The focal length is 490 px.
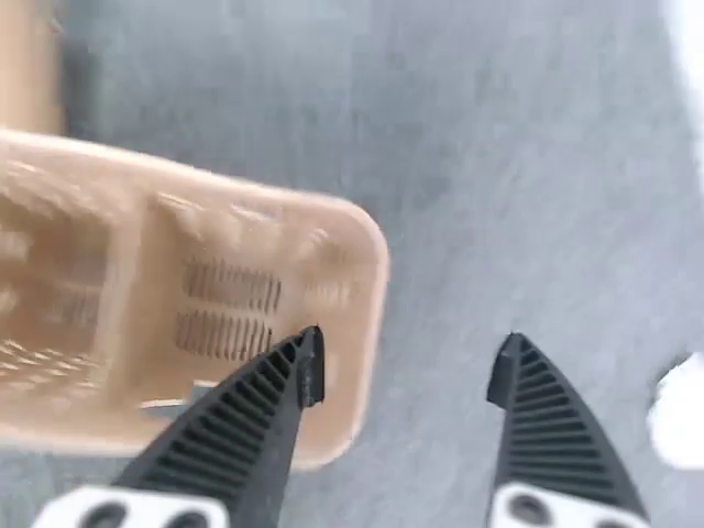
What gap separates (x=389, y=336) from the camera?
0.307 metres

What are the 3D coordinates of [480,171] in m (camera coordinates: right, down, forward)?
(0.077, -0.062, 0.328)

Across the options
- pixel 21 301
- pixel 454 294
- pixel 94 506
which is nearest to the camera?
pixel 94 506

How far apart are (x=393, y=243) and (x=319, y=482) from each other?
14.8 centimetres

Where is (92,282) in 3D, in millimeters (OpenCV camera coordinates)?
(-138, 9, 255)

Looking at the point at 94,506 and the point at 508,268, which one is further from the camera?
the point at 508,268

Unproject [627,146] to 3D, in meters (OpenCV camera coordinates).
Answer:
(0.190, -0.085, 0.359)

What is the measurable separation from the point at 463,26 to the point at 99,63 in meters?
0.224

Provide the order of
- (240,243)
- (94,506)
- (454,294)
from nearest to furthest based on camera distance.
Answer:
(94,506), (240,243), (454,294)

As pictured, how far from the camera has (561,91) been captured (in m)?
0.347

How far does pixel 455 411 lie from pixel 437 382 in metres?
0.023

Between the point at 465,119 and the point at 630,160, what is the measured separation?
13.1cm

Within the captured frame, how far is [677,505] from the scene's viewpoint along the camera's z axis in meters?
0.354

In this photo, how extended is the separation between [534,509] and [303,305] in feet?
0.737

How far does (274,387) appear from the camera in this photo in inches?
4.26

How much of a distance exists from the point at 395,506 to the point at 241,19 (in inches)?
11.99

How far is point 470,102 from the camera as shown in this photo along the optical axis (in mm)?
329

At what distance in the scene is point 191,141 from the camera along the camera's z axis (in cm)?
28.4

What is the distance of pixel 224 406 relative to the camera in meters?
0.098

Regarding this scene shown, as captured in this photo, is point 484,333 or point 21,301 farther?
point 484,333

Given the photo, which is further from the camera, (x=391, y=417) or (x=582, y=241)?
(x=582, y=241)

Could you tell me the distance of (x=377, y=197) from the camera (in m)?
0.309

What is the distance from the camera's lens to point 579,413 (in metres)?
0.096
